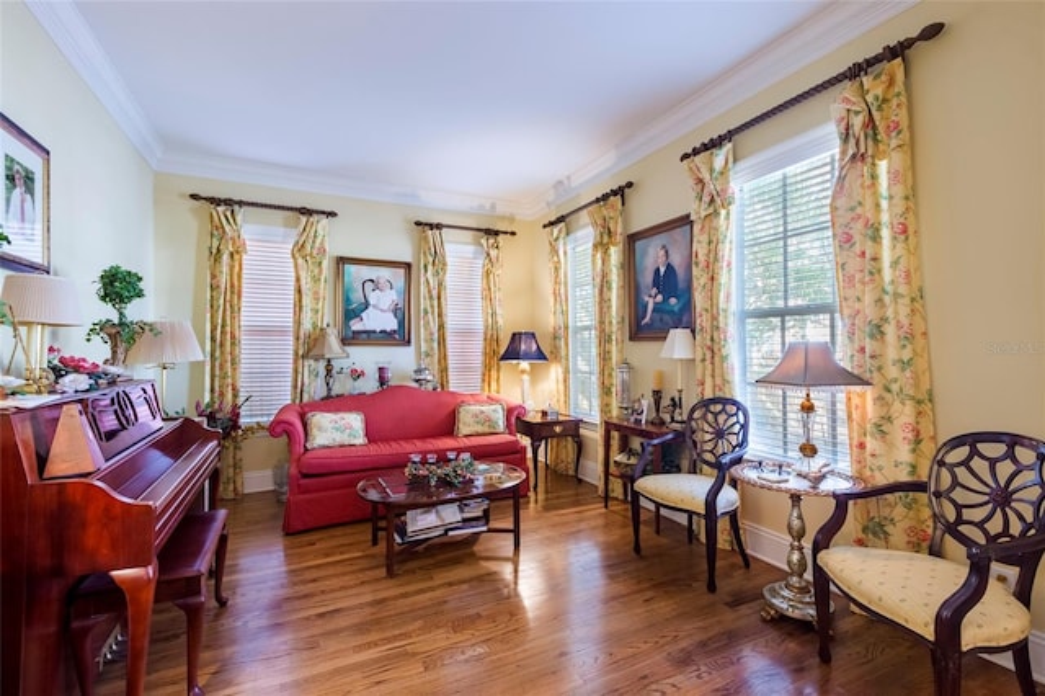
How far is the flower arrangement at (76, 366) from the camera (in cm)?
199.0
